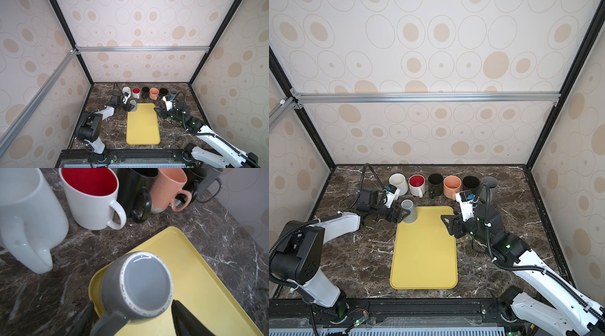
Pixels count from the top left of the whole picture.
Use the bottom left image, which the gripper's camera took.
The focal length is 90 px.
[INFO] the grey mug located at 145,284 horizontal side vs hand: right
